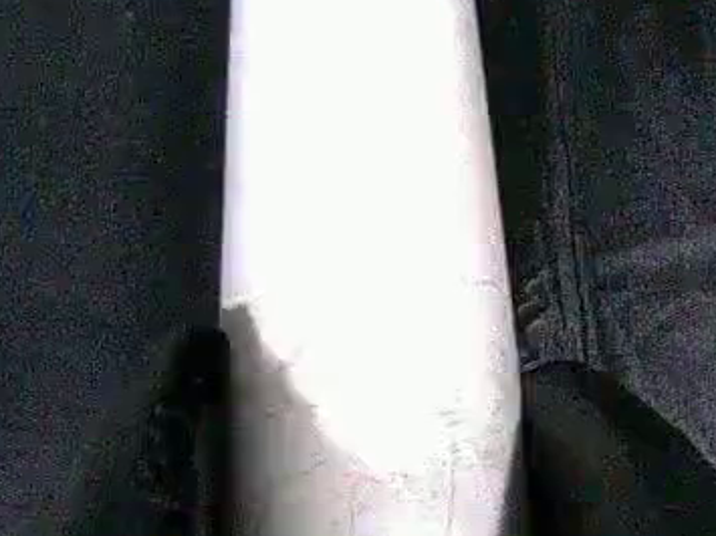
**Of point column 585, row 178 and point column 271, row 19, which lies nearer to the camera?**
Point column 271, row 19

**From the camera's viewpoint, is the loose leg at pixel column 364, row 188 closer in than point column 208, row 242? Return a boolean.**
True

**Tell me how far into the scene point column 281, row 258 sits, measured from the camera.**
10.1 cm

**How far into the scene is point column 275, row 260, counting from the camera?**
10.1 cm

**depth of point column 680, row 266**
14.9 cm

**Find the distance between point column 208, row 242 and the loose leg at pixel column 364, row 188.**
6.0 cm

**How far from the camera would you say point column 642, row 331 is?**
14.5 cm

